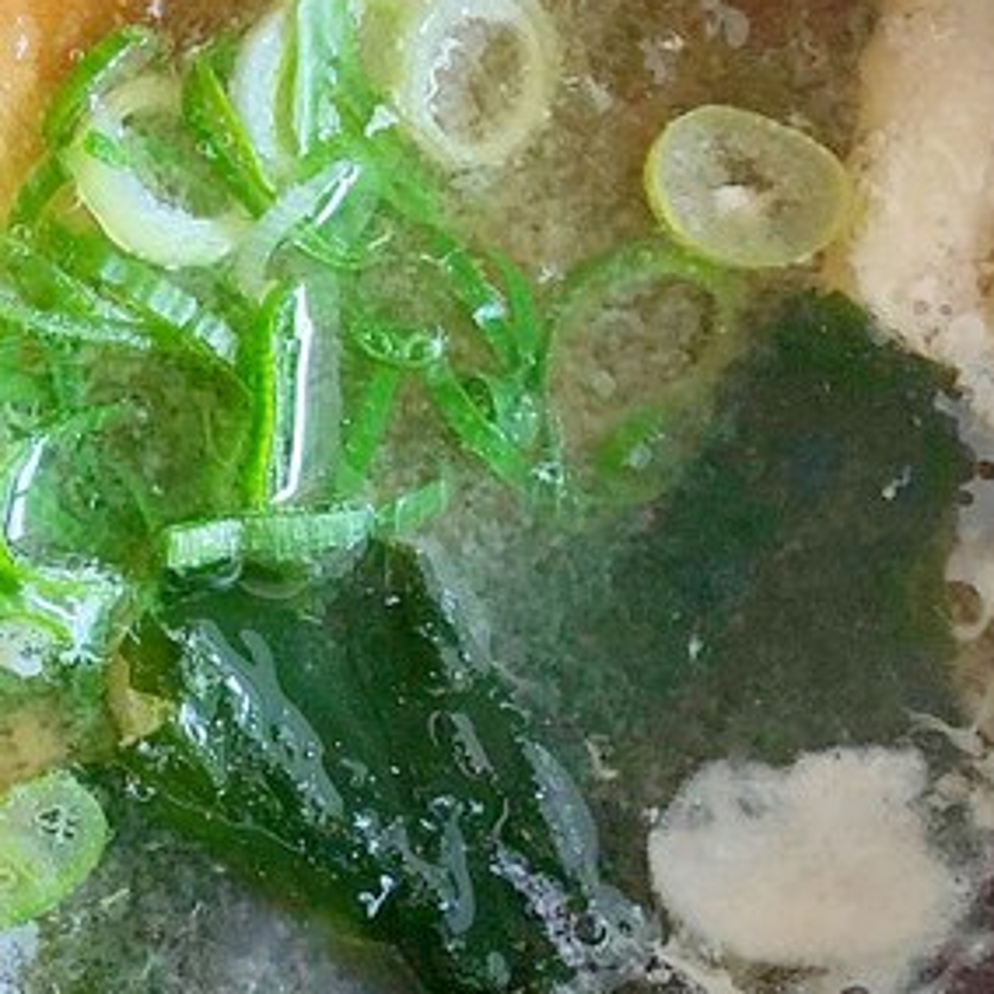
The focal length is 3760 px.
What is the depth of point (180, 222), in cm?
18.3
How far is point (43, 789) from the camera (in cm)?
18.2
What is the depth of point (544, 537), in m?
0.19
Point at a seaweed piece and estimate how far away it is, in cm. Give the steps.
Location: (379, 785)
Edges: (162, 610), (603, 974)
Size in pixels = sqrt((603 - 162)^2 + (974 - 610)^2) = 572 px
Physical size ≈ 2.8 cm
Distance from the camera = focal length * physical size / size in pixels = 3760 * 2.8 / 572 = 18.4 cm
